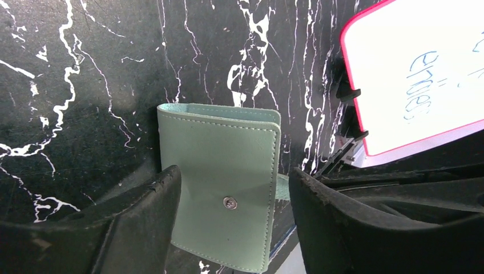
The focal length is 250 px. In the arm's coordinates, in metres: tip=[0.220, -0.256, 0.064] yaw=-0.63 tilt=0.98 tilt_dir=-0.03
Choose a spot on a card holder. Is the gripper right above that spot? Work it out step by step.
Card holder: at (221, 140)
Where the gripper would land: (233, 168)
Gap right in the image: about -0.010 m
Gap up in the image: about 0.022 m
Image right, in the arm's axes = (cos(yaw), sin(yaw)) = (cos(-0.63), sin(-0.63)) = (0.808, -0.589)
Image up, in the arm's axes = (-sin(yaw), cos(yaw)) = (0.589, 0.808)
Move = gap right * image right + gap up * image up = -0.010 * (0.808, -0.589) + 0.022 * (0.589, 0.808) = (0.005, 0.024) m
Goal = tip + move = (0.220, -0.256) + (0.005, 0.024) = (0.225, -0.232) m
Distance to move = sqrt(0.005^2 + 0.024^2) = 0.025 m
Lined up (within 0.02 m)? 0.025 >= 0.02, so no
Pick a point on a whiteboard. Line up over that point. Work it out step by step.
Whiteboard: at (412, 40)
Where the gripper would land: (233, 168)
Gap right in the image: about 0.308 m
Gap up in the image: about 0.072 m
Image right, in the arm's axes = (cos(yaw), sin(yaw)) = (cos(-0.63), sin(-0.63)) = (0.808, -0.589)
Image up, in the arm's axes = (-sin(yaw), cos(yaw)) = (0.589, 0.808)
Move = gap right * image right + gap up * image up = 0.308 * (0.808, -0.589) + 0.072 * (0.589, 0.808) = (0.291, -0.123) m
Goal = tip + move = (0.220, -0.256) + (0.291, -0.123) = (0.511, -0.379) m
Distance to move = sqrt(0.291^2 + (-0.123)^2) = 0.316 m
Lined up to begin with (within 0.02 m)? 0.316 >= 0.02, so no
